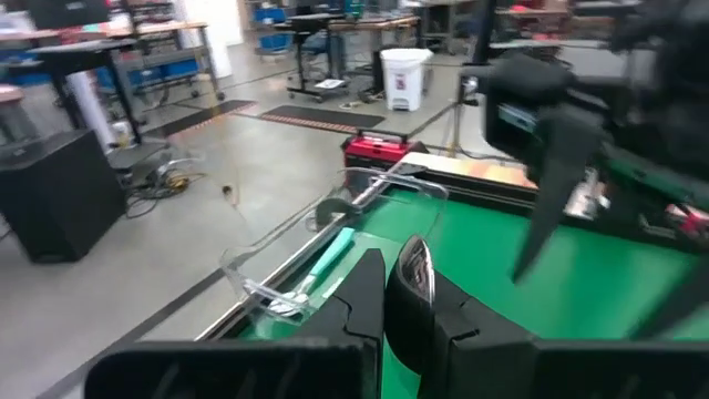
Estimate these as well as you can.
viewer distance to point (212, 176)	2.84 m.
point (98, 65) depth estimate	2.70 m.
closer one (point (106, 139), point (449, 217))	Point (449, 217).
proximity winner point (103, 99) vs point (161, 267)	Point (161, 267).
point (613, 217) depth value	0.52 m.
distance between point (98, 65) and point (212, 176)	1.18 m.
